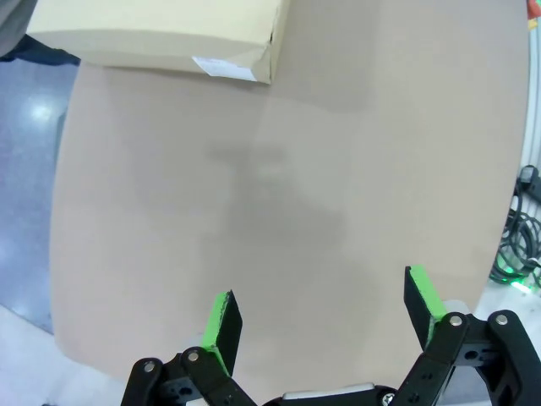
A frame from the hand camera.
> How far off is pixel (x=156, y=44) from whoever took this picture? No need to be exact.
21 centimetres
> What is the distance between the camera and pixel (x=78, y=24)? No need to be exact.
17 centimetres
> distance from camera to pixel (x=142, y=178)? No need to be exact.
32 centimetres
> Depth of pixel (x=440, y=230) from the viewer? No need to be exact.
33 centimetres
